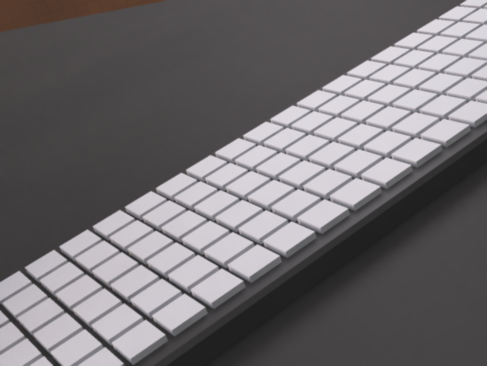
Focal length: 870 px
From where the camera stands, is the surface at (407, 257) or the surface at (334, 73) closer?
Looks like the surface at (407, 257).

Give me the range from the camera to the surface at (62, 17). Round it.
It's 324 cm away.

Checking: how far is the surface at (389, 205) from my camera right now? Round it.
Close to 37 cm.

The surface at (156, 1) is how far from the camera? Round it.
It's roughly 315 cm from the lens.

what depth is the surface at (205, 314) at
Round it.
34 cm or so.

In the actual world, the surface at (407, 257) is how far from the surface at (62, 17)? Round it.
Approximately 305 cm.

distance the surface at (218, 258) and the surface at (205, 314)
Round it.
Just about 3 cm.

